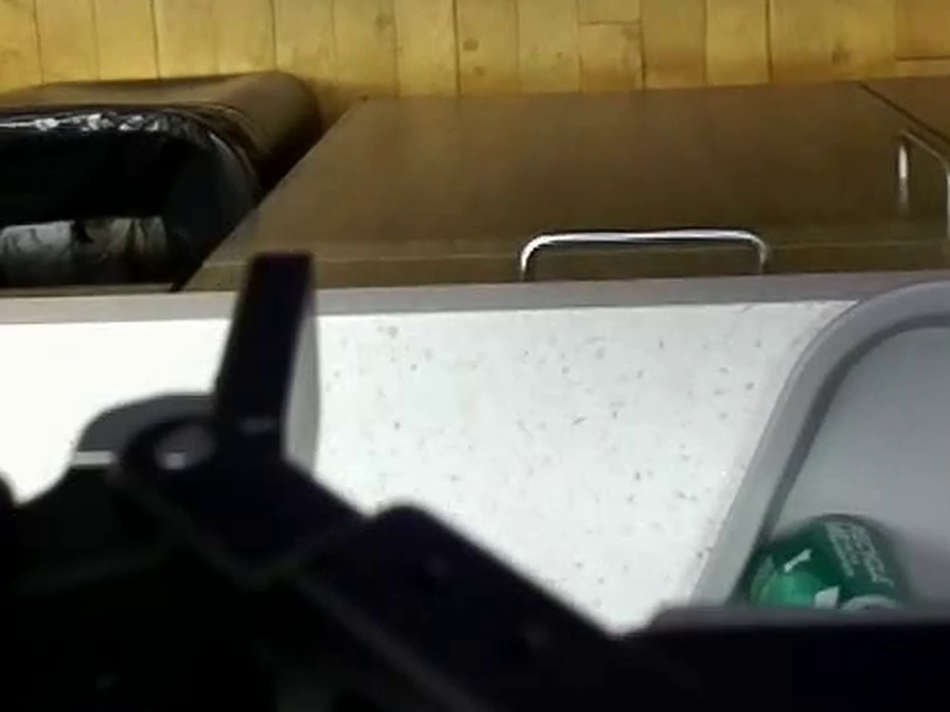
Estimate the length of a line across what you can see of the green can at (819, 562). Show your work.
Actual size ≈ 5.1 cm
Opposite edges: (751, 562), (898, 562)
Size in pixels = 898 − 751 = 147 px
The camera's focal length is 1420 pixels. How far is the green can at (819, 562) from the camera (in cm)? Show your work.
Distance from the camera = focal length × actual size ÷ size in pixels = 1420 × 5.1 ÷ 147 = 49.3 cm
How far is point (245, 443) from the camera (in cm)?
11.9
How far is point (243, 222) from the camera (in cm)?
87.3
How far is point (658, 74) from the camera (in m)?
1.407
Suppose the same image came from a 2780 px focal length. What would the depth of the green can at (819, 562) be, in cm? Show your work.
Distance from the camera = focal length × actual size ÷ size in pixels = 2780 × 5.1 ÷ 147 = 96.4 cm
